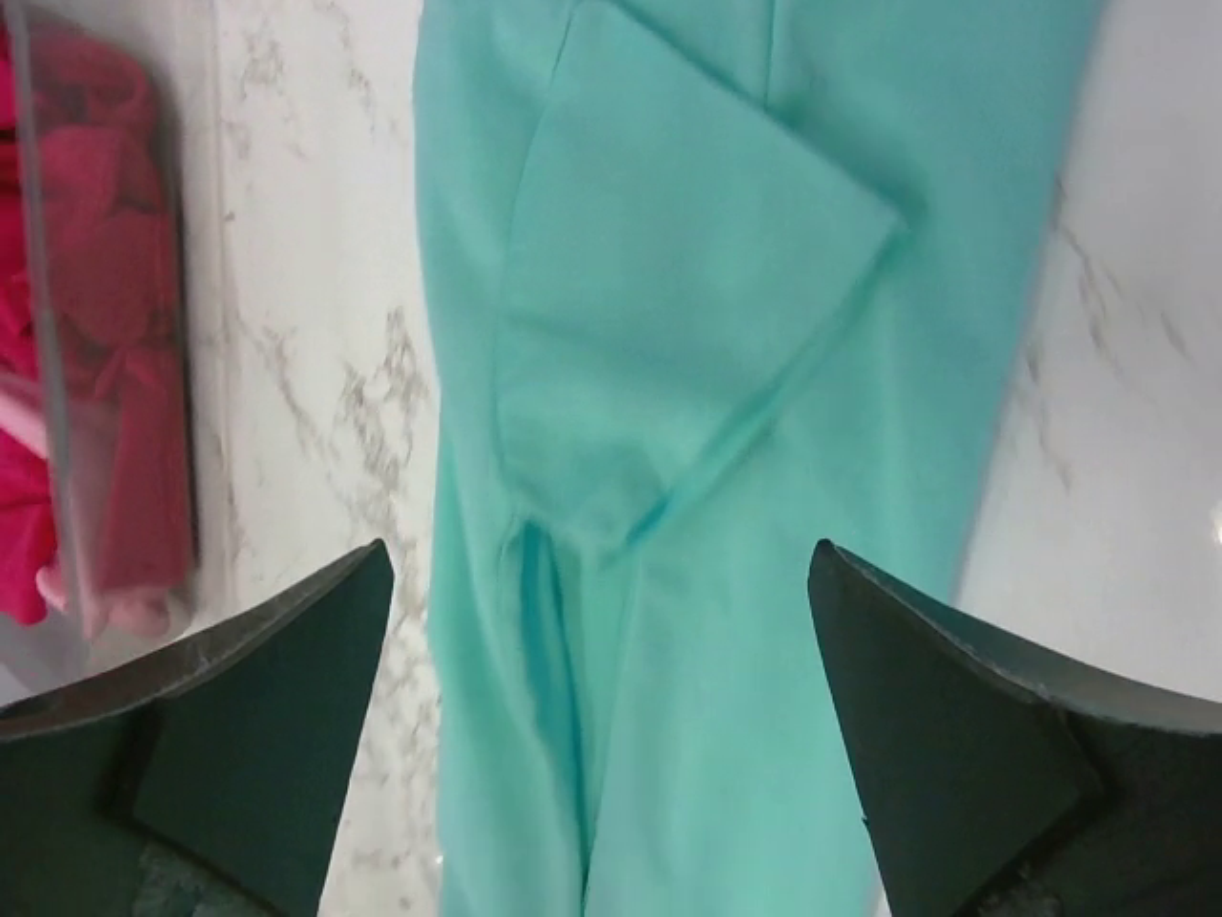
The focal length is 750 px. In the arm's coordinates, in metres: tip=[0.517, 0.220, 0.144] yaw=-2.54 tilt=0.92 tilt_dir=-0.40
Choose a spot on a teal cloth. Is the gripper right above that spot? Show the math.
Teal cloth: at (732, 234)
Where the gripper would land: (814, 481)
Offset right in the image ≈ -0.029 m
Offset up in the image ≈ 0.083 m
Image right, in the arm's axes = (cos(yaw), sin(yaw)) = (cos(-2.54), sin(-2.54)) = (-0.824, -0.566)
Image up, in the arm's axes = (-sin(yaw), cos(yaw)) = (0.566, -0.824)
Move = offset right × image right + offset up × image up = -0.029 × (-0.824, -0.566) + 0.083 × (0.566, -0.824) = (0.071, -0.052) m
New position = tip + move = (0.517, 0.220) + (0.071, -0.052) = (0.588, 0.168) m
Length of the move = √(0.071² + (-0.052)²) = 0.088 m
Lined up (within 0.02 m)? 0.088 ≥ 0.02, so no
